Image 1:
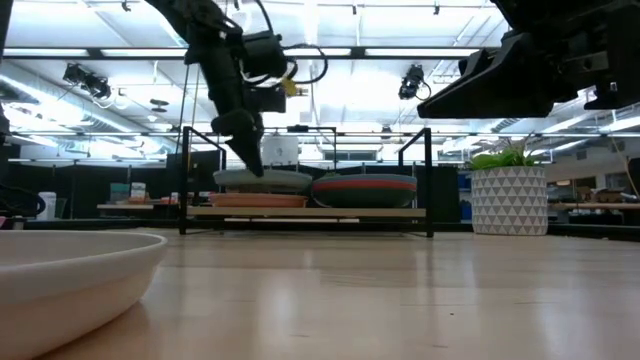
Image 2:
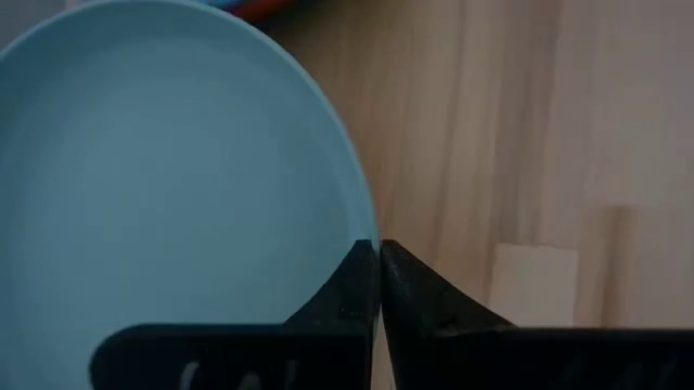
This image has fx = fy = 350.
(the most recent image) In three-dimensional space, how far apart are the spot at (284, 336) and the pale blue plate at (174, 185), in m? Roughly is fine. Approx. 0.12 m.
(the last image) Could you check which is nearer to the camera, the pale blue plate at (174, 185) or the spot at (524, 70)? The pale blue plate at (174, 185).
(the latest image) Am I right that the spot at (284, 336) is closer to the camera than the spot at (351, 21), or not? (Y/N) Y.
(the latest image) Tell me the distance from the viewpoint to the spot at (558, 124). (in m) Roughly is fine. Approx. 0.18 m.
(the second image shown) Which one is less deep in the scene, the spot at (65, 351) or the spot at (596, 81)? The spot at (65, 351).
